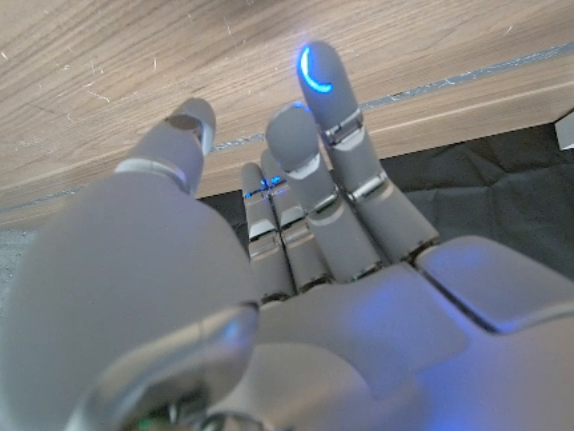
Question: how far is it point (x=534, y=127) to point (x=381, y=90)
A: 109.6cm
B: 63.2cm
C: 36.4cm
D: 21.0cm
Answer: C: 36.4cm

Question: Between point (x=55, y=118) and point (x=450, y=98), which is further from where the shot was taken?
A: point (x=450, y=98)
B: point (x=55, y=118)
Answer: A: point (x=450, y=98)

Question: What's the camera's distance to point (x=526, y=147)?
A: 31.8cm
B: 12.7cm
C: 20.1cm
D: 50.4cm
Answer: D: 50.4cm

